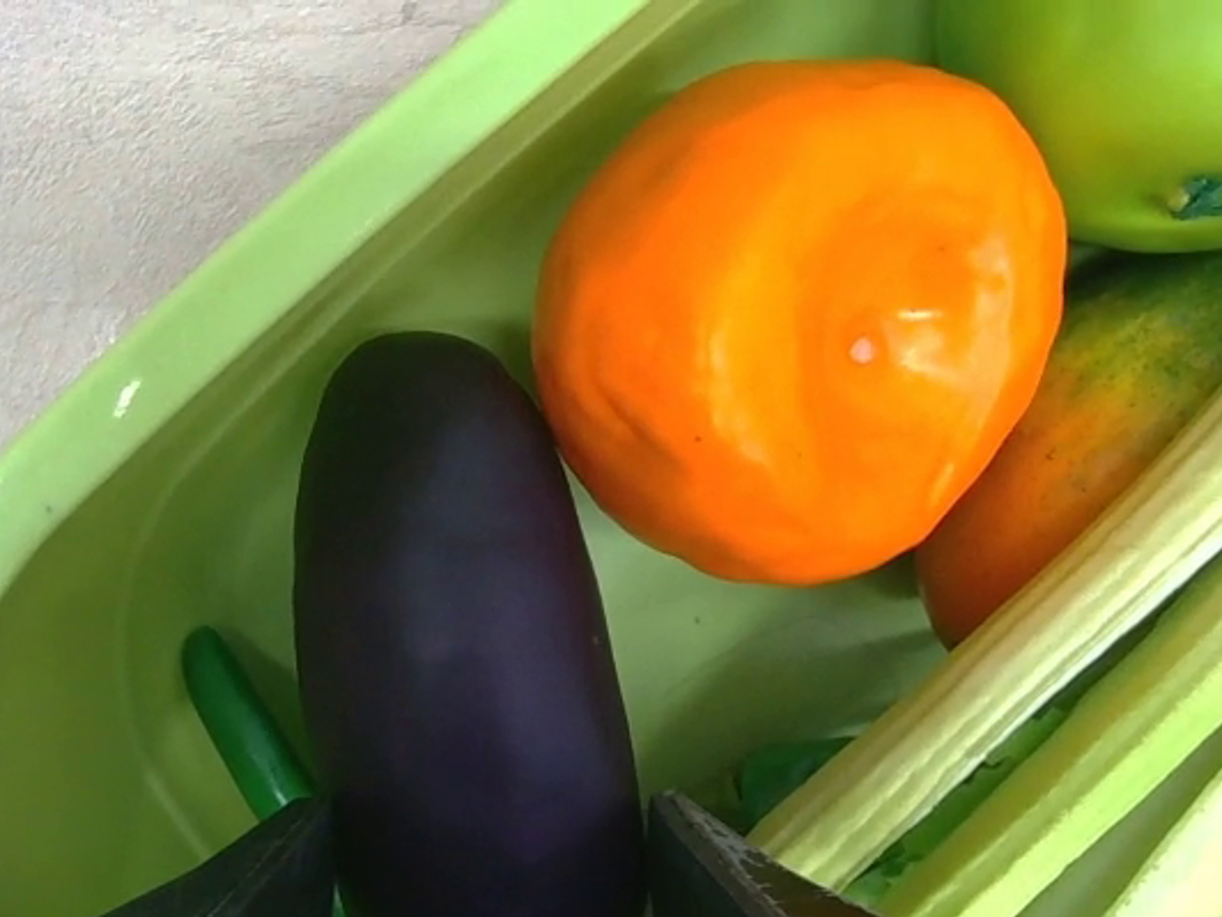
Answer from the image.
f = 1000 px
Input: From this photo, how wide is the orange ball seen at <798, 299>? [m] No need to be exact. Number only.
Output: 0.07
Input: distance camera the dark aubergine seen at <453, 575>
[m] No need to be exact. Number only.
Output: 0.12
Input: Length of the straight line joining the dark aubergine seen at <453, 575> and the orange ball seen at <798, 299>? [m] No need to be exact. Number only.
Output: 0.06
